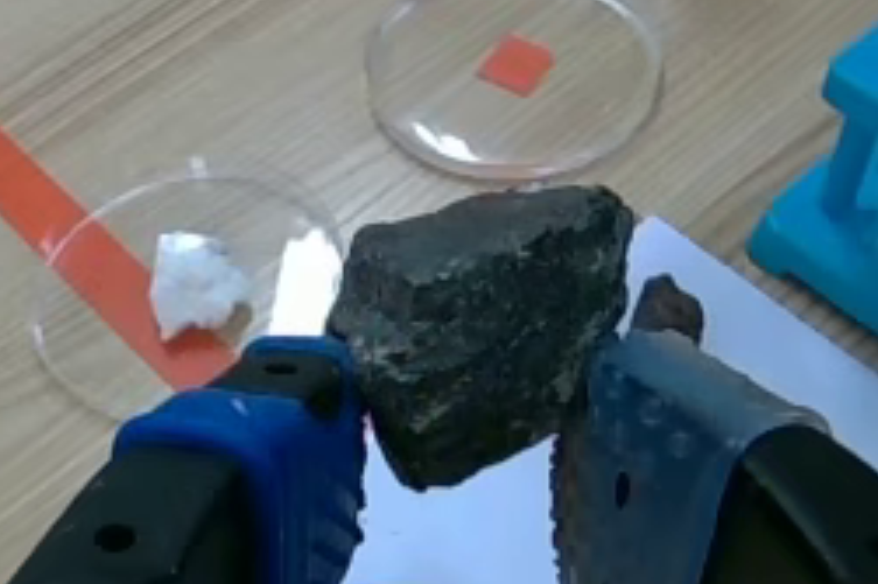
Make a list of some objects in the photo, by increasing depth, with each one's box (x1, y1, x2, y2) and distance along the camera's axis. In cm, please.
1. small brown rock: [630, 273, 703, 343]; 35.3 cm
2. white cotton piece: [150, 231, 252, 343]; 38.0 cm
3. clear petri dish: [31, 161, 343, 423]; 40.2 cm

